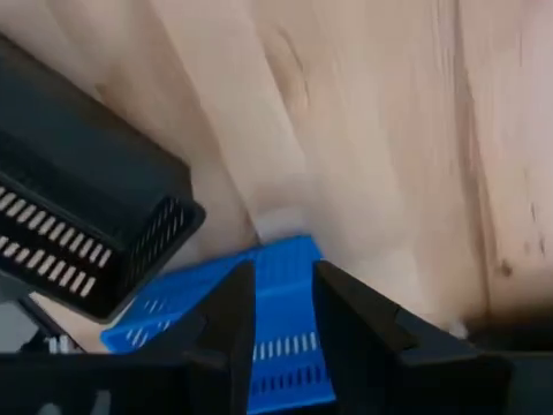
(1) Where along the depth axis is pixel 275,166, counting from the camera?
Solution: 229 millimetres
(2) Where along the depth axis is pixel 532,96, counting from the camera?
Solution: 208 millimetres
(3) Where along the depth axis is pixel 300,251, counting from the camera?
Solution: 236 millimetres
(4) Where along the depth axis is pixel 82,339, counting from the camera?
Solution: 323 millimetres
(5) Where along the depth axis is pixel 186,309, counting from the camera?
Solution: 219 millimetres
(6) Where along the depth axis is pixel 269,366, counting from the camera?
Solution: 294 millimetres
(7) Tell me how far into the scene pixel 546,196 sits, measured from the camera.
Solution: 243 millimetres
